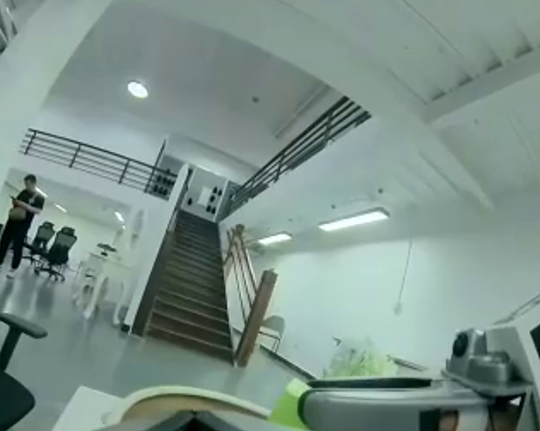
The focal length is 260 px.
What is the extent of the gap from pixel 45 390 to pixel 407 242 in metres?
3.74

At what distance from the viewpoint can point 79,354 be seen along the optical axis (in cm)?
136.1

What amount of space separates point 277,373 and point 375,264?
6.245 ft

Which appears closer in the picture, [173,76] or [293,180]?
[293,180]

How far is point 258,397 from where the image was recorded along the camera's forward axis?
1.99 metres

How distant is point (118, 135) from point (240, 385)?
6.17 m

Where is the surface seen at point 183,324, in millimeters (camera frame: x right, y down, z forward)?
(-1037, 1340, 2877)

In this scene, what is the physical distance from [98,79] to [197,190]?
12.106 feet

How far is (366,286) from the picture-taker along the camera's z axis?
332.6 cm

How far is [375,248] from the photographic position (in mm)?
3523

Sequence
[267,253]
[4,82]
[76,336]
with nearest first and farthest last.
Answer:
[4,82] < [76,336] < [267,253]

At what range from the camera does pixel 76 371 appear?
112.3 cm

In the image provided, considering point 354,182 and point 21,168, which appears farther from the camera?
point 21,168

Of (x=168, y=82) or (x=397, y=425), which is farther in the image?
(x=168, y=82)

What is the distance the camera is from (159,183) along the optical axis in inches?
230.43

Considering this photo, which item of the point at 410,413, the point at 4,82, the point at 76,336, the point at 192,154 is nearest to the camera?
the point at 410,413

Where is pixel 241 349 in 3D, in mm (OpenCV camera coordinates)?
(-280, 1615, 2854)

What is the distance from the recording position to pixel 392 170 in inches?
113.16

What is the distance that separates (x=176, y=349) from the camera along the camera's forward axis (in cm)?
242.5

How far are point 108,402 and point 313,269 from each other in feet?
13.62

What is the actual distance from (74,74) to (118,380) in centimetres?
685.0

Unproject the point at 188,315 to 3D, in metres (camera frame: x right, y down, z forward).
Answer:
(-1.022, 1.290, 3.056)

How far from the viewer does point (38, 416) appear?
0.61 meters
